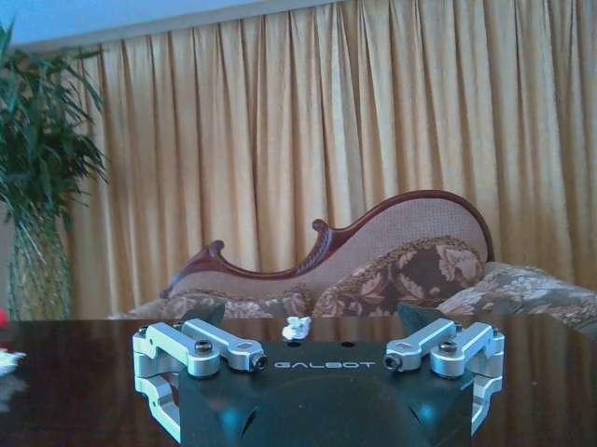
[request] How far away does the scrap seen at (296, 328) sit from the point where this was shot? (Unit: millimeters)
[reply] Around 562 mm.
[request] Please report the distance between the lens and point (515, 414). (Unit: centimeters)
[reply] Somewhere near 33.0 cm.
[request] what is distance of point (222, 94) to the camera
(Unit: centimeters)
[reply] Around 248.6 cm.
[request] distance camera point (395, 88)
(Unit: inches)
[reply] 90.8 in or so.
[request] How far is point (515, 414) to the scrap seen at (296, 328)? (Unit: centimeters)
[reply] Straight line: 30.6 cm.
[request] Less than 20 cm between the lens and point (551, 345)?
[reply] No.
